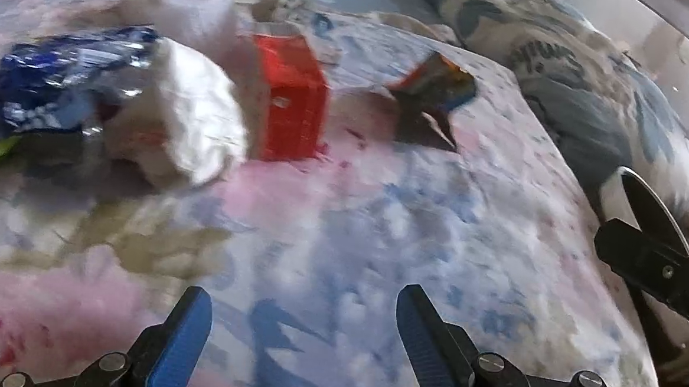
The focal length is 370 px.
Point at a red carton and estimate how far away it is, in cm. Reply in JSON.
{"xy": [289, 101], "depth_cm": 17.2}
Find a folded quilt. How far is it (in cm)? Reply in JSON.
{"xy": [554, 59], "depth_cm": 40.8}
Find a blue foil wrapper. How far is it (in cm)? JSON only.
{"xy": [64, 88], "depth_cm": 13.0}
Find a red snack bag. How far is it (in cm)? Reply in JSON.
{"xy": [430, 85], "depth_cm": 20.9}
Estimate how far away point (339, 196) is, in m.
0.194
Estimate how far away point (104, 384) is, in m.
0.063
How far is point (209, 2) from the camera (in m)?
0.213
